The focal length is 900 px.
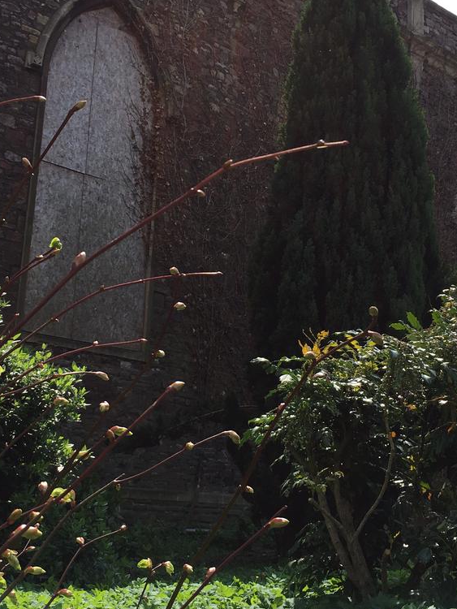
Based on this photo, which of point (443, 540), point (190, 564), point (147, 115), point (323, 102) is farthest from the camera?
point (147, 115)

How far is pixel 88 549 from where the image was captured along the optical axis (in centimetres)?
622

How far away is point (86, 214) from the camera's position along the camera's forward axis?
10265 mm

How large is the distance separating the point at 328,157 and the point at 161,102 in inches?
107

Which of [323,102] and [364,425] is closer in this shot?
[364,425]

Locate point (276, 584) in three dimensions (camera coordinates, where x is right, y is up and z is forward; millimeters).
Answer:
(330, -1940, 6367)

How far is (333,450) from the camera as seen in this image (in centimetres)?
559

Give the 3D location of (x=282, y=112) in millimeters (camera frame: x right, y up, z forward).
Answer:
(722, 2553, 11903)

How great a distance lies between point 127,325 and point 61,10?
3.63 m

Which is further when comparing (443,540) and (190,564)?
(443,540)

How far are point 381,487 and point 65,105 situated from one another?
6.34 meters

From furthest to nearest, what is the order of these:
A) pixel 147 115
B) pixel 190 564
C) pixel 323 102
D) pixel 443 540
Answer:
1. pixel 147 115
2. pixel 323 102
3. pixel 443 540
4. pixel 190 564

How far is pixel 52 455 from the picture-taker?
6574 mm

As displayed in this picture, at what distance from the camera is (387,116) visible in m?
9.35

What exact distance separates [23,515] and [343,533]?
13.6ft

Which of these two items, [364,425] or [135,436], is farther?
[135,436]

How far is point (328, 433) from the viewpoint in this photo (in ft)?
18.2

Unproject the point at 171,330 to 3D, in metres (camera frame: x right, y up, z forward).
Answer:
(-0.67, -0.30, 10.65)

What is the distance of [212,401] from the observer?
410 inches

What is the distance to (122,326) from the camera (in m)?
10.4

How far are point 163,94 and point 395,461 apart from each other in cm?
653

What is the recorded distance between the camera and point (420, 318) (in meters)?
8.89

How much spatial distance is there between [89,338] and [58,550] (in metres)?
4.05
